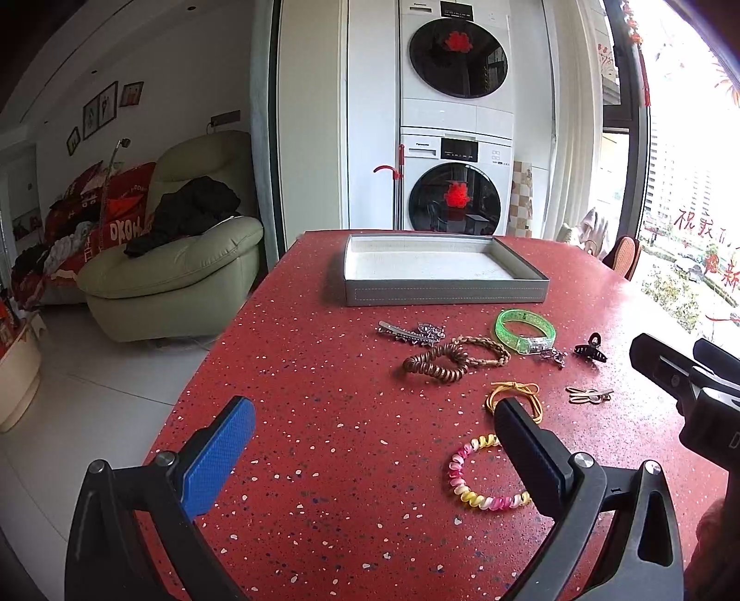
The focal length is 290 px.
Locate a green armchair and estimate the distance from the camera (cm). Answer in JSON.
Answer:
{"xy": [176, 273], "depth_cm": 86.9}

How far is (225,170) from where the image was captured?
1261 mm

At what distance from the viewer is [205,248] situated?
87.1 cm

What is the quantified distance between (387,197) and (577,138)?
1.043 metres

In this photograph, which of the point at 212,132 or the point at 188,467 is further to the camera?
the point at 212,132

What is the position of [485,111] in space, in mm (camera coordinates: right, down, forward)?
(554, -1014, 1062)

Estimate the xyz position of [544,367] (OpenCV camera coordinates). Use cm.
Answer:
(17.6, 5.3, 25.3)

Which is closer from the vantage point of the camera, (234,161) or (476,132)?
(476,132)

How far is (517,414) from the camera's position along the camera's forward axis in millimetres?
89

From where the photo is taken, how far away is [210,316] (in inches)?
39.21

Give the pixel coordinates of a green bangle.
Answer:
(525, 331)

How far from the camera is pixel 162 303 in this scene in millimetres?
919

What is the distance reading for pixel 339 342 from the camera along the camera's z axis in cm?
29.7

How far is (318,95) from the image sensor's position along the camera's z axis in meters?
0.859

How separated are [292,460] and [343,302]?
22.7cm

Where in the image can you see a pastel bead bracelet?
(481, 481)

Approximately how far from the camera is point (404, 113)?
3.640 feet

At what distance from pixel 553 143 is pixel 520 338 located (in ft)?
5.590

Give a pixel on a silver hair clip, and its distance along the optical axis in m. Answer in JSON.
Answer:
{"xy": [408, 336], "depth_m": 0.294}

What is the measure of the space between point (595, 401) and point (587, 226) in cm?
99.7

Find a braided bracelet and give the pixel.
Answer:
[486, 349]

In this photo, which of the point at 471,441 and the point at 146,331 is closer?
the point at 471,441

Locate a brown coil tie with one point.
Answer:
(435, 363)
